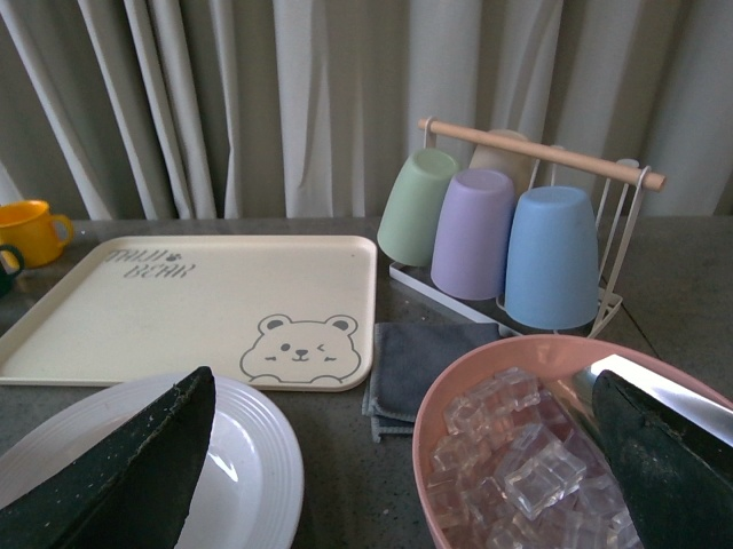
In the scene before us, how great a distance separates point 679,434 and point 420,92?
22.58 inches

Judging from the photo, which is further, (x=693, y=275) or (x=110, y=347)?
(x=693, y=275)

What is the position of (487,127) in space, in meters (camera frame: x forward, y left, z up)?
(0.608, -0.161, 0.204)

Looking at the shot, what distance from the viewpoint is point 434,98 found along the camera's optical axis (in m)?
0.576

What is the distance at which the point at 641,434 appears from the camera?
83mm

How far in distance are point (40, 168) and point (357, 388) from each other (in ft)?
2.016

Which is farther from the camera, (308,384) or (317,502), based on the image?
(308,384)

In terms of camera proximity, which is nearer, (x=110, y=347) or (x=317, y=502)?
(x=317, y=502)

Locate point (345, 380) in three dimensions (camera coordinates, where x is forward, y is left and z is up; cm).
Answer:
(41.1, 1.9, -9.0)

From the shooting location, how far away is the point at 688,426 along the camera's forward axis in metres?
0.080

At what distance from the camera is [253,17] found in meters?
0.553

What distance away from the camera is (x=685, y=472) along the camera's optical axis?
74 millimetres

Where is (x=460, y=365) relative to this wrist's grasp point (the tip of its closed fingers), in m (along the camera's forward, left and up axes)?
(0.195, -0.053, -0.033)

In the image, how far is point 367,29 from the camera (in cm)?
55.3

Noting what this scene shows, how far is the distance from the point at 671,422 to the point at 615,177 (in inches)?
13.82

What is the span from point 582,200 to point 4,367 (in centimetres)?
54.3

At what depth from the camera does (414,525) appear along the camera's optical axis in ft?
0.998

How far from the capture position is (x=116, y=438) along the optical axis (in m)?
0.075

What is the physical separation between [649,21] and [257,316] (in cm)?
58.3

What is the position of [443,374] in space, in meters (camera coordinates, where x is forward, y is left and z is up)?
(0.287, -0.048, -0.060)

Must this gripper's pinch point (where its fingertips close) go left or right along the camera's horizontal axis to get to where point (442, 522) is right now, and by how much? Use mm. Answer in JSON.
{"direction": "right", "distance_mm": 32}

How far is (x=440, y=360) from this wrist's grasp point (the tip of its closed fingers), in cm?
32.2

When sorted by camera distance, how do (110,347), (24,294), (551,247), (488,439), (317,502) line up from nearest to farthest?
(488,439) < (317,502) < (551,247) < (110,347) < (24,294)

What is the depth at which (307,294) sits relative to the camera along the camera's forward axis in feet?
1.721

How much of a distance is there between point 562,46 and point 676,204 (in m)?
0.304

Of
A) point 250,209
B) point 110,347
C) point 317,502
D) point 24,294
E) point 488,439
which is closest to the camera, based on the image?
point 488,439

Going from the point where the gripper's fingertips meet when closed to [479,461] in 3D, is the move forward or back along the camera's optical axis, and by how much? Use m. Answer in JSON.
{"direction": "forward", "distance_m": 0.176}
